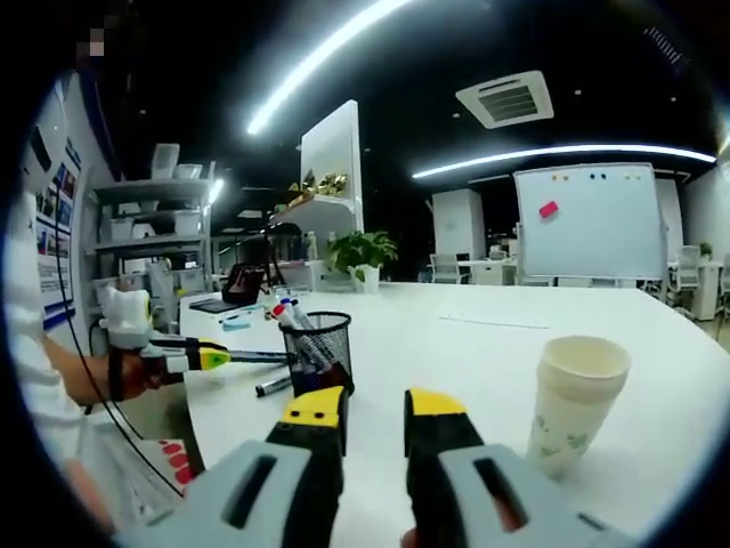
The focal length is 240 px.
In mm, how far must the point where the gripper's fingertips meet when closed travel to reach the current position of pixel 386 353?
293

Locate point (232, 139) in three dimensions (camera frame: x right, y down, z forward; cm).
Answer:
(-213.6, -199.9, 270.3)

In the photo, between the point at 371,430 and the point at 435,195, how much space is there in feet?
22.076

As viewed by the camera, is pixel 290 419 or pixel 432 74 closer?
pixel 290 419

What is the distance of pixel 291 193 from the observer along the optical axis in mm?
1270

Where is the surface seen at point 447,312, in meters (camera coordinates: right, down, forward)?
(0.210, 0.111, 0.673)

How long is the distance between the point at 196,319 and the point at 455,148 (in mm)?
4116

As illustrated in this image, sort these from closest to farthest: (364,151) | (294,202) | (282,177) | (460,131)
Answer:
(294,202)
(460,131)
(364,151)
(282,177)

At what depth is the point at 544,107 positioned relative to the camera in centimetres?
167.6

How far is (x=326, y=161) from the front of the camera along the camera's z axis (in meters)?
1.671

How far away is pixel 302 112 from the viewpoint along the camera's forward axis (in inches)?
95.64

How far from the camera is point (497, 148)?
3.309 meters

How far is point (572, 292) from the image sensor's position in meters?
0.703

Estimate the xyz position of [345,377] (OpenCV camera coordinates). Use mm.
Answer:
(-36, 122, 264)

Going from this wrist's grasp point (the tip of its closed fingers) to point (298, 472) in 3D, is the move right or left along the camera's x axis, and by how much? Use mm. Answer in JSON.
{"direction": "left", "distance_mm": 30}

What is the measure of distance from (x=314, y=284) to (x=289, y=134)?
9.161ft

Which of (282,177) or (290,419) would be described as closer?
(290,419)

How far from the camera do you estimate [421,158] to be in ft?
12.957

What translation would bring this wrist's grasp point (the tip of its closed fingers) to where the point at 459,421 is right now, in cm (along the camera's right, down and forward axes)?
(2.0, 0.0, -5.4)

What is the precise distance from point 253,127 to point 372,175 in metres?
2.921

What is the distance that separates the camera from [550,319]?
1.535ft

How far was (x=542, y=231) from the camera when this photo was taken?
1.053m

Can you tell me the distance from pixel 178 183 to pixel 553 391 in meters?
2.734

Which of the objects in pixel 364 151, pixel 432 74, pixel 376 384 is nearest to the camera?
pixel 376 384

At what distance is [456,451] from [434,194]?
6.871 metres

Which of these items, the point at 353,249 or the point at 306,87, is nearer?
the point at 353,249

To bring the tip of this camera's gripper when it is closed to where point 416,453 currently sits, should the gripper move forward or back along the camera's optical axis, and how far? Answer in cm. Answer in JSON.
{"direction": "back", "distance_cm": 6.7}
